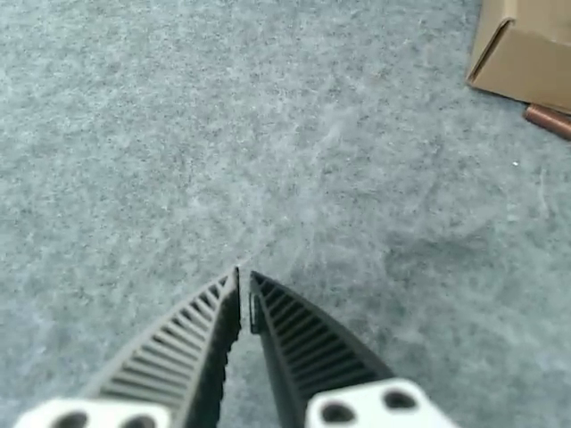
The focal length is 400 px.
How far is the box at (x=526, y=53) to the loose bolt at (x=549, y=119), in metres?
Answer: Just about 0.032 m.
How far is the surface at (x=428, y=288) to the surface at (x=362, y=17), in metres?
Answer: Just about 0.144 m.
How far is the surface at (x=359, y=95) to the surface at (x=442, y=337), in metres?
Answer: Just about 0.115 m.
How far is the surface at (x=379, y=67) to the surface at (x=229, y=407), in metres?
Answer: Just about 0.168 m.
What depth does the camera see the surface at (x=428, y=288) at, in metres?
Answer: Roughly 0.161 m.
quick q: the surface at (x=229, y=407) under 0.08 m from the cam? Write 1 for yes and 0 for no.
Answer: 0
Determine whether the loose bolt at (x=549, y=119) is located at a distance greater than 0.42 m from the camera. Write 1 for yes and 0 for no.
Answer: 0
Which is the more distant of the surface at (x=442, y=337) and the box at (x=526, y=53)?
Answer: The box at (x=526, y=53) is more distant.
